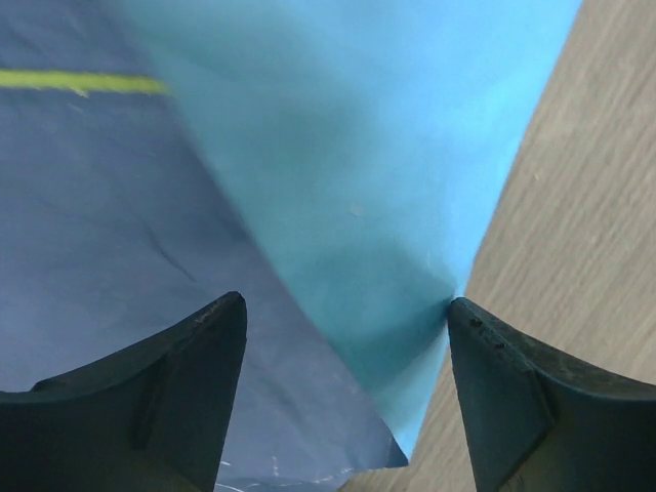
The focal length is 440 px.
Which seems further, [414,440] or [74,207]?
[414,440]

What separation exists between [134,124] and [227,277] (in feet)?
0.22

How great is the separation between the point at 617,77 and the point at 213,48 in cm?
13.7

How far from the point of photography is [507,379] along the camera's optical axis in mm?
91

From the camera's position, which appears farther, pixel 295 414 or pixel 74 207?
pixel 295 414

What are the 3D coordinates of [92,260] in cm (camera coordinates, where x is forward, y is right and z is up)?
(18.6, -9.6, -0.6)

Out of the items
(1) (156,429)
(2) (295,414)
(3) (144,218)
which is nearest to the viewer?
(1) (156,429)

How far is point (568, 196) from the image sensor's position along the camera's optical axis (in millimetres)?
162

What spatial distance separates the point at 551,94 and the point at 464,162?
3.7 cm

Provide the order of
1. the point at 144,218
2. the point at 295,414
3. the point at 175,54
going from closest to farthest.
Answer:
1. the point at 175,54
2. the point at 144,218
3. the point at 295,414

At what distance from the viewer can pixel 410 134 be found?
155 millimetres

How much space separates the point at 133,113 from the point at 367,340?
0.415 ft

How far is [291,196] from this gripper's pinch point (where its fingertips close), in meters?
0.05

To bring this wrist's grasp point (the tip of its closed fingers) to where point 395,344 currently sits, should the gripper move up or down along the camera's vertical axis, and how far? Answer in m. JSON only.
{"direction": "down", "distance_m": 0.023}

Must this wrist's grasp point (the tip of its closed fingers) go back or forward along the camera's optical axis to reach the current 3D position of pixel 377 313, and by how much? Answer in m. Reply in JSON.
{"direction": "forward", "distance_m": 0.034}

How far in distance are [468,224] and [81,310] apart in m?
0.17

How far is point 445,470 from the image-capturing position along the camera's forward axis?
22.1 centimetres

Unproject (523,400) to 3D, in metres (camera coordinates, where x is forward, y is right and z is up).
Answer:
(0.082, 0.038, -0.030)

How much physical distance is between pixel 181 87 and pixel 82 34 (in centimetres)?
3.6

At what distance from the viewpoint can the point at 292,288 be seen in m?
0.19

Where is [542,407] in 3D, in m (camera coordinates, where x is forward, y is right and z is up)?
(0.074, 0.037, -0.028)

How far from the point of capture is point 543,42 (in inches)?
5.60

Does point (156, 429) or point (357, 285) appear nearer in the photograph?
point (156, 429)

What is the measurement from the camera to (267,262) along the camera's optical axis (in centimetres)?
18.2

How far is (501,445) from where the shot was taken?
9.4cm

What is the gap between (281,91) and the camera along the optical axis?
6.04 inches

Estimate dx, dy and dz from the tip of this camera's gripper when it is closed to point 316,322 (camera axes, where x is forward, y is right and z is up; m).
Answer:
(0.042, -0.011, -0.014)
